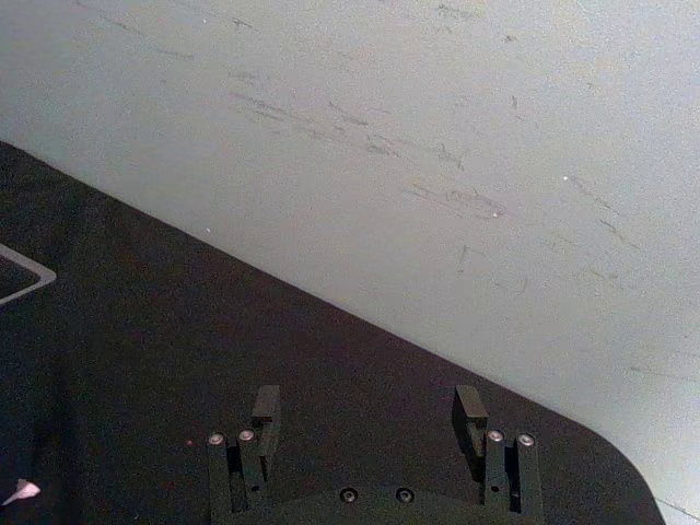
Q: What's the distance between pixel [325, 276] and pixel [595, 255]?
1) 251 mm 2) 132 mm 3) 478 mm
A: 1) 251 mm
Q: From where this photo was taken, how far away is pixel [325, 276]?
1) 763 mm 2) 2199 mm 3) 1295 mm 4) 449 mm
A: 4) 449 mm
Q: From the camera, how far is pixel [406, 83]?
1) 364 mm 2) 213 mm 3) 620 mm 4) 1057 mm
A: 1) 364 mm
